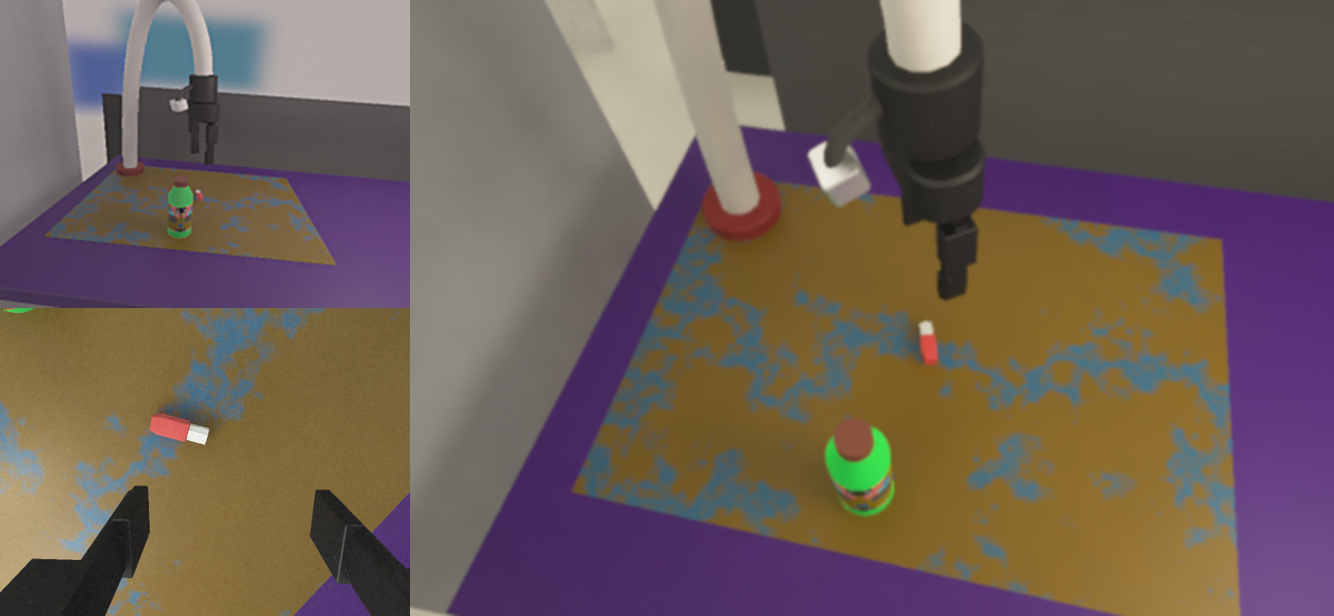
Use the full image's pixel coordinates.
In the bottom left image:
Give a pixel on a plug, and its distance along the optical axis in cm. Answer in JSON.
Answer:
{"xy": [178, 428], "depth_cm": 23.1}

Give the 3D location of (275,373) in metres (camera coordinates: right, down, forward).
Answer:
(0.052, -0.065, 0.229)

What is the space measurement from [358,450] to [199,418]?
5.00 inches

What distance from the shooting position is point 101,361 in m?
0.230

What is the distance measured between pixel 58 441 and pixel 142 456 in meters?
0.068

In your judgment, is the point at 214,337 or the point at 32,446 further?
the point at 32,446

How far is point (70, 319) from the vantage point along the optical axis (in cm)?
22.1

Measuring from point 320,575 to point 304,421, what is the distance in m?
0.144

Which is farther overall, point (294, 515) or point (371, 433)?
point (294, 515)

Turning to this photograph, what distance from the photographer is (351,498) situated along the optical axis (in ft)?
0.853

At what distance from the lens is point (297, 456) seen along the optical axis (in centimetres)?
24.9

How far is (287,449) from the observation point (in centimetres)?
24.7

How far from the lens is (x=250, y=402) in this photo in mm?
237

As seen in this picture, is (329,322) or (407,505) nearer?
(329,322)

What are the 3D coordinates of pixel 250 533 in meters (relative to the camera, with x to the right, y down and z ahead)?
(0.040, 0.062, 0.273)

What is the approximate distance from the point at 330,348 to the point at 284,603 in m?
0.226

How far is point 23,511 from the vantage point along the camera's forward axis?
0.271 m

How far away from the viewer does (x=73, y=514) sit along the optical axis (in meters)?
0.271
